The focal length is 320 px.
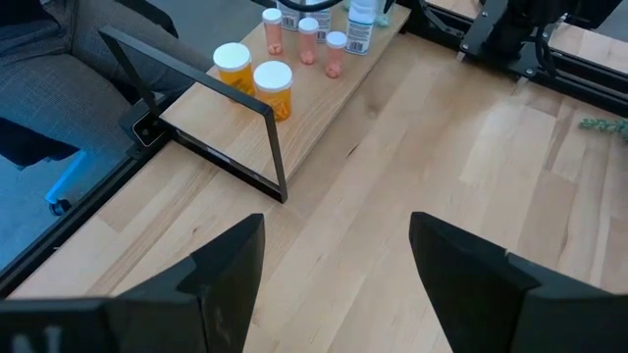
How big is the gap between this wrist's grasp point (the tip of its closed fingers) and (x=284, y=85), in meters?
0.289

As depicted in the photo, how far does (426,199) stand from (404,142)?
0.307 ft

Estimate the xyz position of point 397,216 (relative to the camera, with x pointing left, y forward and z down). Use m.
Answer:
(-0.108, 0.410, 0.054)

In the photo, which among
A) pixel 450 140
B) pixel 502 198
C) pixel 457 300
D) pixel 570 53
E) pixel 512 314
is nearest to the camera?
pixel 512 314

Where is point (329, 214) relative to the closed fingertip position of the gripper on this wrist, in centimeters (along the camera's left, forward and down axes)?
(-0.9, 30.1, 3.3)

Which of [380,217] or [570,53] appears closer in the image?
[380,217]

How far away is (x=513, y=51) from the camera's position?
0.519m

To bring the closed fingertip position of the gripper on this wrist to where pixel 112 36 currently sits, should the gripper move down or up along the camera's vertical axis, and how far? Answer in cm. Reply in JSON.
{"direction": "up", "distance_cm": 15.0}

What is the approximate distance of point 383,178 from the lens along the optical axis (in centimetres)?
43.6

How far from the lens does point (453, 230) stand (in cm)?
9.0

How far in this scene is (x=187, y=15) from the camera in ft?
6.394

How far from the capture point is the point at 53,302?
35 millimetres

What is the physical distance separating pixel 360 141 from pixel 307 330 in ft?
0.858

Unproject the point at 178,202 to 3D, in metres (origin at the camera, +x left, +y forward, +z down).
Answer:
(0.178, 0.416, 0.037)

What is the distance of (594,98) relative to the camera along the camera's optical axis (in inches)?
19.76

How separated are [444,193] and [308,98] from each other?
0.743 feet

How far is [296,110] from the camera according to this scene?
0.435 m

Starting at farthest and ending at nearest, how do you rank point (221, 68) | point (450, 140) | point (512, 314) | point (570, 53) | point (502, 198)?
point (570, 53) > point (450, 140) > point (502, 198) > point (221, 68) > point (512, 314)

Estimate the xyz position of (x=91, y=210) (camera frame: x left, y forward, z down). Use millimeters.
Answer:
(288, 407, 47)

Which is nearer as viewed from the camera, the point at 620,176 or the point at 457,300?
the point at 457,300

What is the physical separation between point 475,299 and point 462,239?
0.049 feet

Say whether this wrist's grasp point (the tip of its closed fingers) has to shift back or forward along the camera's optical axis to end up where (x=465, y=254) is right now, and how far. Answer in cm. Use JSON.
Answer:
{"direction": "back", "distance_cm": 3.1}

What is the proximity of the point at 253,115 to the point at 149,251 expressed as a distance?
0.215 metres

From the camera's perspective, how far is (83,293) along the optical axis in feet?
1.174

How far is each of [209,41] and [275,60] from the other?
1565 mm

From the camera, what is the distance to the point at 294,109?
1.431 feet

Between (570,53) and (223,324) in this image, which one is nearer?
(223,324)
